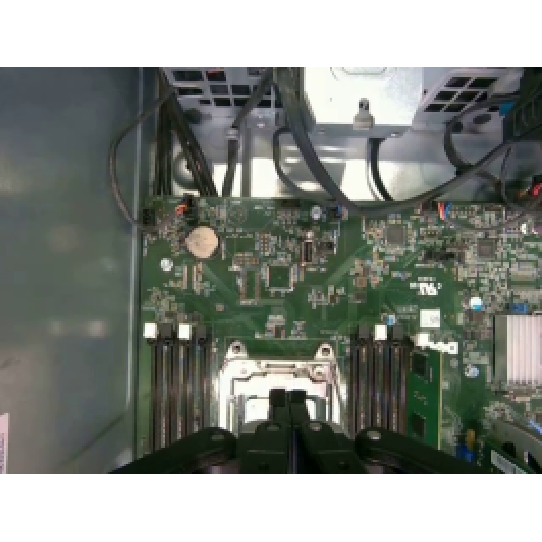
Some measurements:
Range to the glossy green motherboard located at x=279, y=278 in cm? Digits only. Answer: 21.4
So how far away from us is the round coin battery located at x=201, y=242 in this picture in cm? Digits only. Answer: 20.8
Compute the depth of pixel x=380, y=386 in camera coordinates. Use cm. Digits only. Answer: 20.8
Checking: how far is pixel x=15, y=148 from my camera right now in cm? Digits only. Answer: 11.2
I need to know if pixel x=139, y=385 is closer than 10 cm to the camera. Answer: No.
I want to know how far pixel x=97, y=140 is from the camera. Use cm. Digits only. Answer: 16.3
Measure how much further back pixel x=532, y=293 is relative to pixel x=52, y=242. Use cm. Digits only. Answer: 8.0
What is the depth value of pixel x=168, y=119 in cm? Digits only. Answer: 22.8
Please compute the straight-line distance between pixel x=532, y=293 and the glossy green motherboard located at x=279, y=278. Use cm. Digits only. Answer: 16.2
